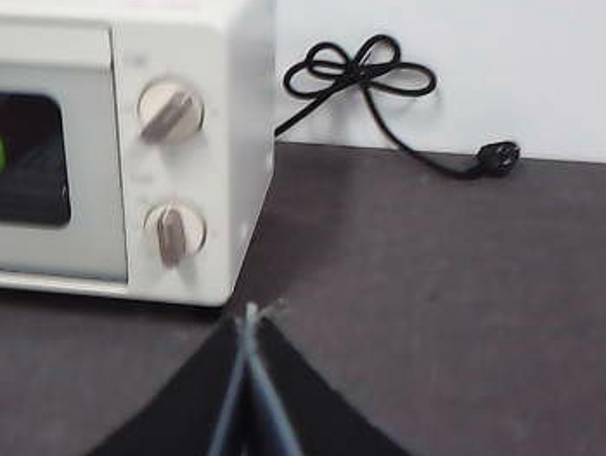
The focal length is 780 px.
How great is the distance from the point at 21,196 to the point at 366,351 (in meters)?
0.231

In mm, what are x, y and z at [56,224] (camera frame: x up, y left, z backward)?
(2, 150, -467)

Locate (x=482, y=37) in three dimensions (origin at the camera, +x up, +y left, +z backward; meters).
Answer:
(0.183, -0.171, -0.752)

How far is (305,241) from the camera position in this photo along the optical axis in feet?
2.016

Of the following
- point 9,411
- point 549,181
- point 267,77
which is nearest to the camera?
point 9,411

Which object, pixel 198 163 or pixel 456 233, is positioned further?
pixel 456 233

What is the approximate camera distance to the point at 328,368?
472 mm

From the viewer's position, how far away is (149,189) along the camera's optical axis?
0.444 meters

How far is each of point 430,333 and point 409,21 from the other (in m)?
0.358

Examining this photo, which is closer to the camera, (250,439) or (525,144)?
(250,439)

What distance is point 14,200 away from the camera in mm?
464

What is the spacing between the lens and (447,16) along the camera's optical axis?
0.746 meters

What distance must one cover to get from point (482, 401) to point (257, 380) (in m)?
0.371

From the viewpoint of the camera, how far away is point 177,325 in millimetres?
502

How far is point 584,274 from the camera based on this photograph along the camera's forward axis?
59.2cm

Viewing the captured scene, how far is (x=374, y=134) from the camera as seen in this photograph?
806 millimetres

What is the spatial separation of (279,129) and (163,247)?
0.345 metres
